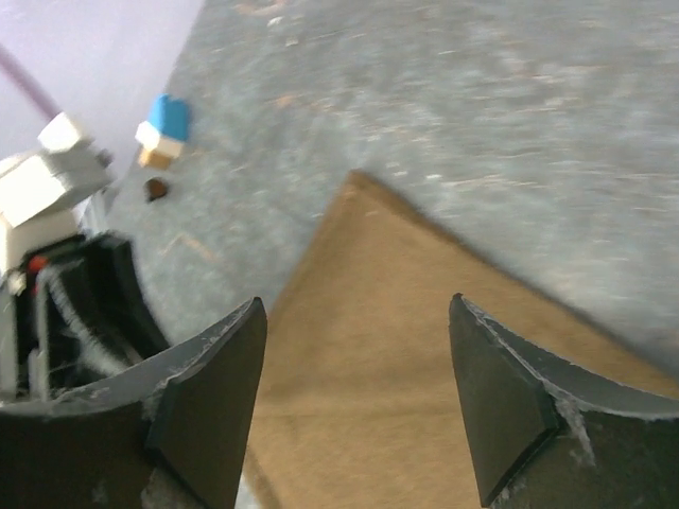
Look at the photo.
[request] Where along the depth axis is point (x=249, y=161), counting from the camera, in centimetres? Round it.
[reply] The camera is 44cm from point (x=249, y=161).
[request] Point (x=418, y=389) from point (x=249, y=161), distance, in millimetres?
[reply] They're about 273mm apart.
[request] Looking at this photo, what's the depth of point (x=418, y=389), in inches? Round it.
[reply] 10in or so.
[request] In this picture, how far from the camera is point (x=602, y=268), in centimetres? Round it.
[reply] It's 20cm away.
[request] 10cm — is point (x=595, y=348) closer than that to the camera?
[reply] no
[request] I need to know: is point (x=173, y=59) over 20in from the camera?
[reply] yes
